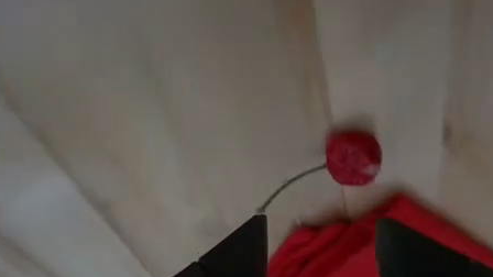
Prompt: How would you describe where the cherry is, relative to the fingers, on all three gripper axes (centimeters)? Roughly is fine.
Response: 2 cm right, 1 cm up and 4 cm forward

